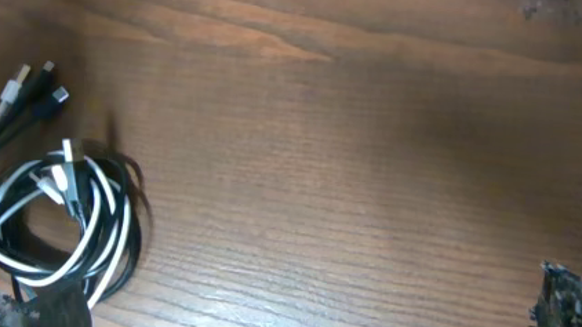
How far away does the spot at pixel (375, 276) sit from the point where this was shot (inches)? 9.0
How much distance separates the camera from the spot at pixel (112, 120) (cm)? 27.0
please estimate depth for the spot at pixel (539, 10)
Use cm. 23.7
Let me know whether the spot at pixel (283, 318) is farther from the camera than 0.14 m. Yes
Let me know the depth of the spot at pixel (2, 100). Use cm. 28.4
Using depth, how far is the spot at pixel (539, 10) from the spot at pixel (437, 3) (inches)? 2.1
